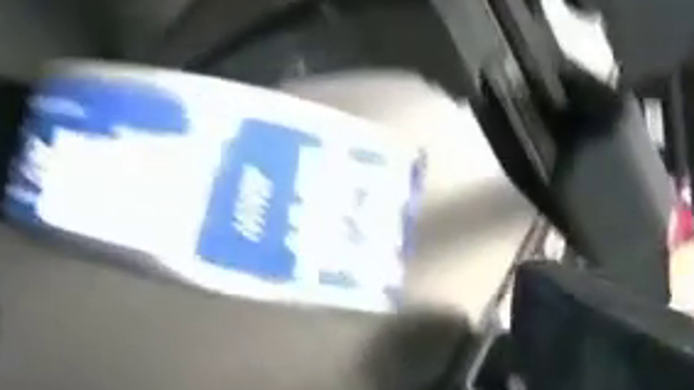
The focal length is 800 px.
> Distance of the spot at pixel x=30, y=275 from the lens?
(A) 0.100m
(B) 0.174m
B
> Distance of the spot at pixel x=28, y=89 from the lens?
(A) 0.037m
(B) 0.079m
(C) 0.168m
C
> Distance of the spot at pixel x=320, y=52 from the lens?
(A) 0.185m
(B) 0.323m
A
